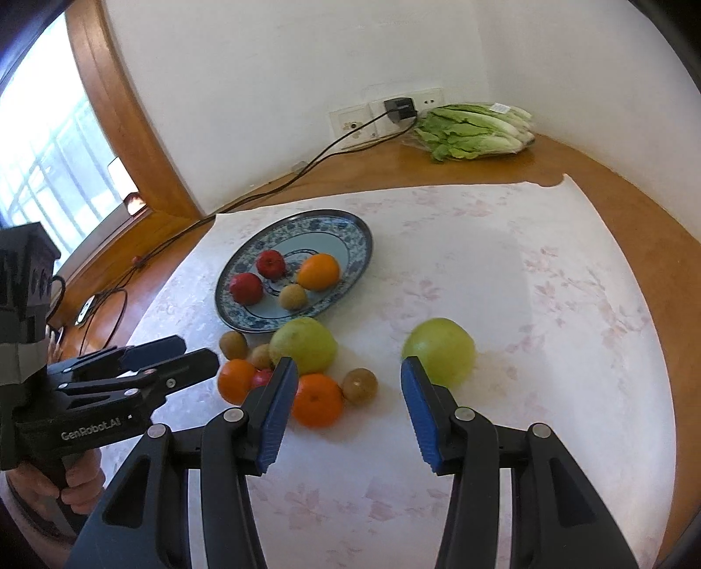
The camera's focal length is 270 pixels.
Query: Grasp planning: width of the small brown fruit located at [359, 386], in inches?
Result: My estimate is 0.9 inches.
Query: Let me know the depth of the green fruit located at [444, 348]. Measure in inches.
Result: Around 5.5 inches.
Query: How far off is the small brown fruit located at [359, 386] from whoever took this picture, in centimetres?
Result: Somewhere near 16.0 centimetres.
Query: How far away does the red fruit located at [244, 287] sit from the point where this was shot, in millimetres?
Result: 244 millimetres, roughly.
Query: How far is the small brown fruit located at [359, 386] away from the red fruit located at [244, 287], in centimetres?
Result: Looks like 14.9 centimetres.
